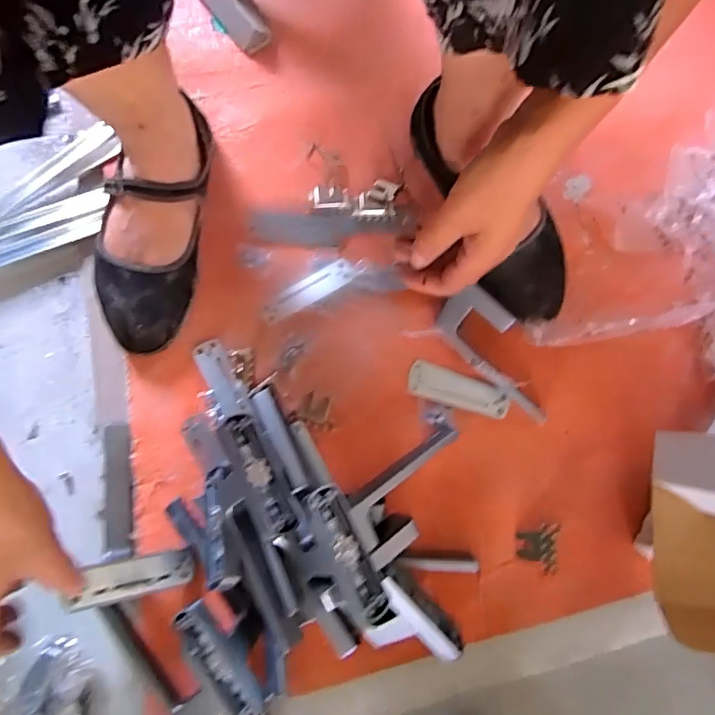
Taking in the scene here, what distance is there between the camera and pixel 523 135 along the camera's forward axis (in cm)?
30.1

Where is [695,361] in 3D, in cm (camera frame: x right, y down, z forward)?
(32.5, 0.4, 49.2)

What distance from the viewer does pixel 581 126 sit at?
11.60 inches

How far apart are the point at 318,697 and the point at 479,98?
51.4 cm

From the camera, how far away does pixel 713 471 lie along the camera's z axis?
0.352m

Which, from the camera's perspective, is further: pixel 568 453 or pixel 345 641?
pixel 568 453

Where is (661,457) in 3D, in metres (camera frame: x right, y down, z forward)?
(0.235, 0.077, 0.394)

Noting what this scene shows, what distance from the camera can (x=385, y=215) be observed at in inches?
20.56

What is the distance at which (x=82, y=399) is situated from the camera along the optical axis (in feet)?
1.646

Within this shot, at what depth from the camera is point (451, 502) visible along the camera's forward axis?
46.4 cm

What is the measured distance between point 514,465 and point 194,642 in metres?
0.311

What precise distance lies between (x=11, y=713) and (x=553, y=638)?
482 mm

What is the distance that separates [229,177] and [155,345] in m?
0.192

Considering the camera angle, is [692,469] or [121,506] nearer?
[692,469]

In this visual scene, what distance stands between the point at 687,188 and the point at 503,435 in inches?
10.70

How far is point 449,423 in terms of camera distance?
48.0 cm

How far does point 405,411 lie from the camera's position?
482mm

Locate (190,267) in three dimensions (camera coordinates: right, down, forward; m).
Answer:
(-0.157, -0.085, 0.478)

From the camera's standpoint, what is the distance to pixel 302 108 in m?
0.552

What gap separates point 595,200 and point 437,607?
1.400 feet

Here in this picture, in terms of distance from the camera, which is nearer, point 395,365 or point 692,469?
point 692,469
